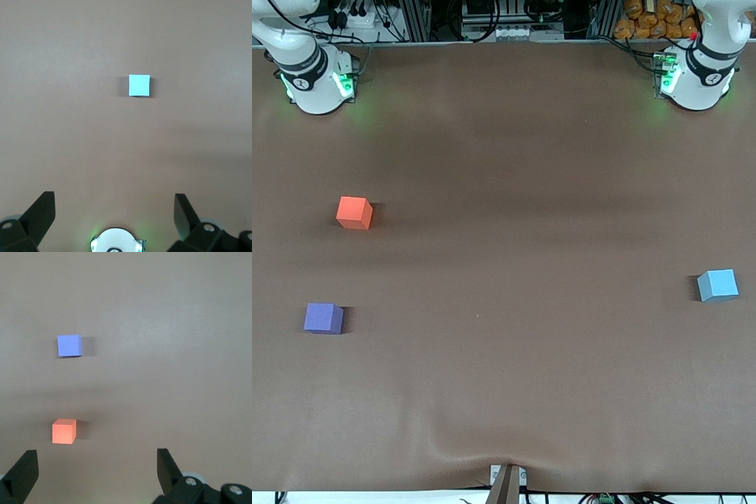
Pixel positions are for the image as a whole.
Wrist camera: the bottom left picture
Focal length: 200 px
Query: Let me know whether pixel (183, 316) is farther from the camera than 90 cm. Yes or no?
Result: no
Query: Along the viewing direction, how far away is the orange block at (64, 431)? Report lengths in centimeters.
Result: Maybe 60.4 cm.
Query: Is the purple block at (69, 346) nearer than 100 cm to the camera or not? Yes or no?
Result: yes
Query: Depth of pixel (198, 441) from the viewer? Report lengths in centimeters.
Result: Around 68.7 cm.
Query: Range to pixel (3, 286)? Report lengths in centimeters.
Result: It's 60.0 cm away.
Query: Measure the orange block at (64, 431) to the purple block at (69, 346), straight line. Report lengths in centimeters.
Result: It's about 25.7 cm.
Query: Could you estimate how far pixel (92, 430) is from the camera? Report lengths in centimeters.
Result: Maybe 66.9 cm.
